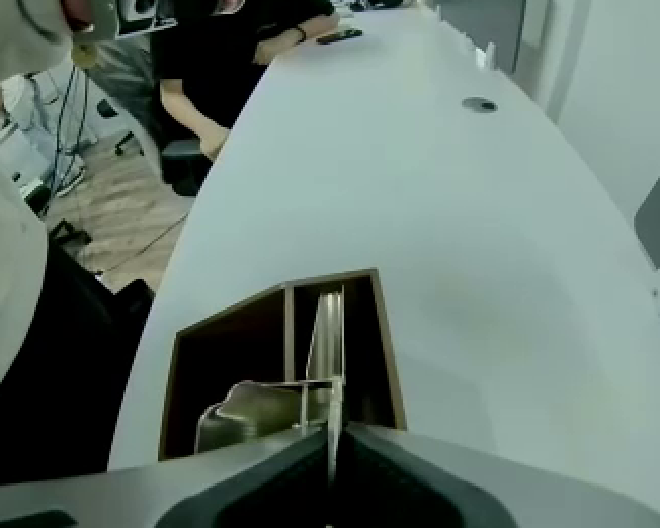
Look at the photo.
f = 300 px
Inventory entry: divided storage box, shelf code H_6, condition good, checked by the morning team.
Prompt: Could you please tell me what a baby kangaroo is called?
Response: A joey.

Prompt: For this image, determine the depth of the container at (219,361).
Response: 9.7 inches.

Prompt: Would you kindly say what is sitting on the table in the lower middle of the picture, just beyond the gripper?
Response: It is an open-topped box with brown edges and a divider inside.

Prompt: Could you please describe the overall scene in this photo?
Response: A gripper is held over a long white table, with an open, divided box holding shiny metallic-looking items just in front of it. A person in dark clothing sits along the left side of the table. Wood-look flooring and some cables are visible in the background on the left.

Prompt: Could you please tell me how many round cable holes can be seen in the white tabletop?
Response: There is one round cable hole visible in the tabletop.

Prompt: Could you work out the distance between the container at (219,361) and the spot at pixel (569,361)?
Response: 12.2 inches.

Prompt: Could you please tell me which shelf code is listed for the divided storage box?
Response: The listed shelf code is H_6.

